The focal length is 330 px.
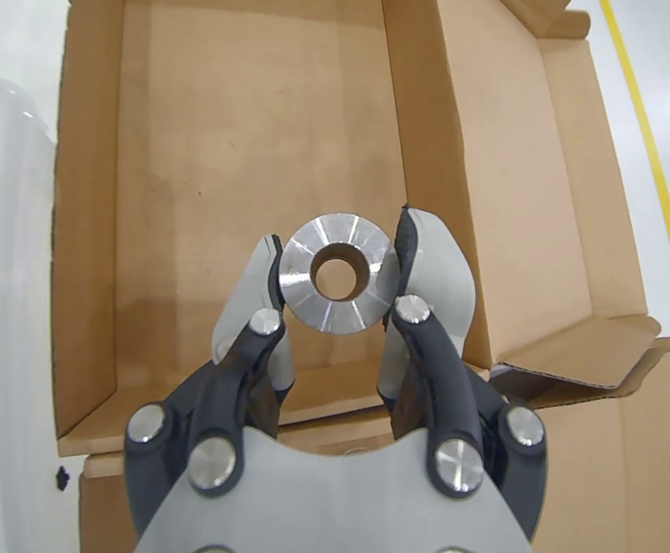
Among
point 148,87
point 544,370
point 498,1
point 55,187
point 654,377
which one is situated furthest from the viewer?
point 654,377

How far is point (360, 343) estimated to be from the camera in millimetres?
238

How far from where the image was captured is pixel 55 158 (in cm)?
14.2

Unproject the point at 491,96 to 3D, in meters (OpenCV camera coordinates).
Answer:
(0.113, -0.131, 0.220)

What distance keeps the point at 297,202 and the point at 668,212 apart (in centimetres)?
183.6

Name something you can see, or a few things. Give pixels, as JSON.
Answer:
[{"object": "silver metal ring", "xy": [338, 283]}]

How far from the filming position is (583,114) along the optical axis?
1.051 ft

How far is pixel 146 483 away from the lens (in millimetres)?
68

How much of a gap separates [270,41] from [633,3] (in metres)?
2.367

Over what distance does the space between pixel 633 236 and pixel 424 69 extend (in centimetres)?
28.7

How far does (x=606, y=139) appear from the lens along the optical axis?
0.320 m

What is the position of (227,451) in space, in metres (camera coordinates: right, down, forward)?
(-0.019, 0.031, 0.062)

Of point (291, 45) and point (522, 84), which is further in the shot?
point (522, 84)

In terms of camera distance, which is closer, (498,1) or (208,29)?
(208,29)

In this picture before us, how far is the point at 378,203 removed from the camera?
0.246 m

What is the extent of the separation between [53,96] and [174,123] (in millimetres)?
79

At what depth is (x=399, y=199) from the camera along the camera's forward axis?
250 mm

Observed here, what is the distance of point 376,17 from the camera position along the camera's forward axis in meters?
0.254
